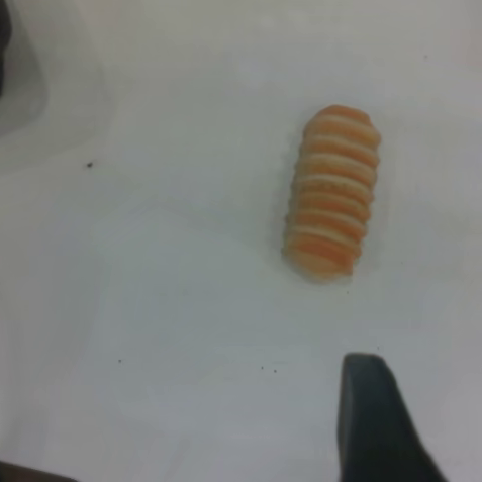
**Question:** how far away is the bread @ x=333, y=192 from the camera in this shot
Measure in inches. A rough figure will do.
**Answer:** about 19 inches

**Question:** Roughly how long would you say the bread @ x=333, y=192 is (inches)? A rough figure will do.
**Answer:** about 6 inches

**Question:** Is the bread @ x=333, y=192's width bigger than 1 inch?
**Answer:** yes

